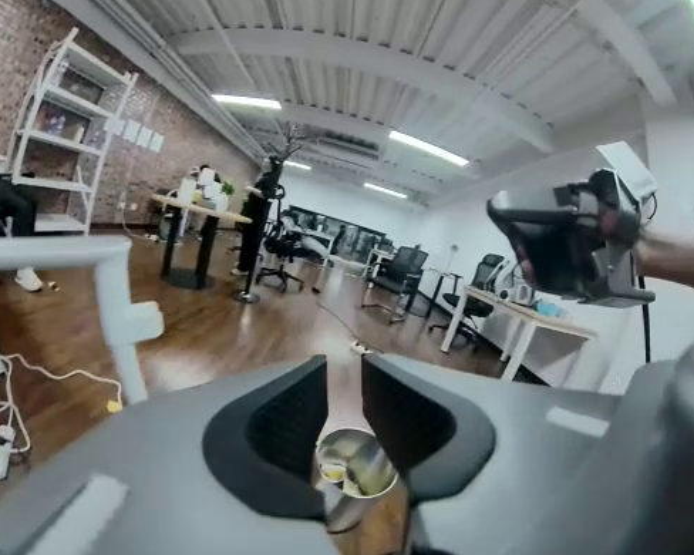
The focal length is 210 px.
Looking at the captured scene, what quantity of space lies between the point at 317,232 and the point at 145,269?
13.195 feet

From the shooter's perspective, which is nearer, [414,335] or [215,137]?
[414,335]

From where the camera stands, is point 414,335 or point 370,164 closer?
point 414,335

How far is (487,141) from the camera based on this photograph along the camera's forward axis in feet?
8.936

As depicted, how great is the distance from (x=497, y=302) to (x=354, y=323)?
4.604 feet

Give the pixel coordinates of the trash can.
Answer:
(356, 467)

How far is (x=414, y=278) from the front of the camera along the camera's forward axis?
2.722m

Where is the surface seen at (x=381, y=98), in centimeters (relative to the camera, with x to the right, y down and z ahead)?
(54.7, -263.5, 254.3)

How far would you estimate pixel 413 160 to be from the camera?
4230 millimetres

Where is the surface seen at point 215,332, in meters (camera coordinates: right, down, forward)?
(-0.894, 0.394, 1.326)

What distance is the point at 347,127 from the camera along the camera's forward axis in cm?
330.3

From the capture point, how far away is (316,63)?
2024 millimetres

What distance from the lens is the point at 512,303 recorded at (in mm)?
1464

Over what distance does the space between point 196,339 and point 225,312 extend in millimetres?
453

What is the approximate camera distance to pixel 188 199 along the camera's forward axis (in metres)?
1.668

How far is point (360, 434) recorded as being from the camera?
0.638 metres

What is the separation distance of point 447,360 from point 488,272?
142.0 centimetres

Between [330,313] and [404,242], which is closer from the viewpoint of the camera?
[330,313]
